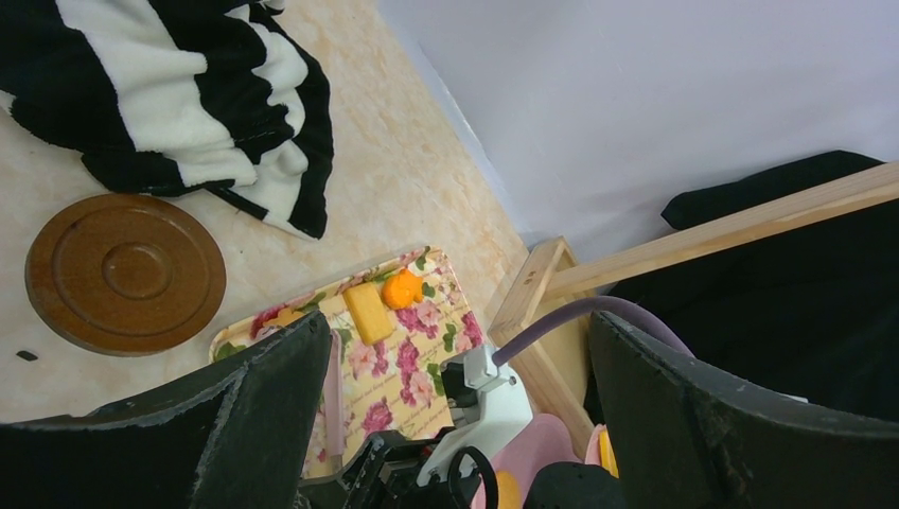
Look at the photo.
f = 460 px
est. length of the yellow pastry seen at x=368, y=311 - 6 centimetres
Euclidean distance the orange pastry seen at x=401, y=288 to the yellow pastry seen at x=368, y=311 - 5 centimetres
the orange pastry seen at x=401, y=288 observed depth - 46 centimetres
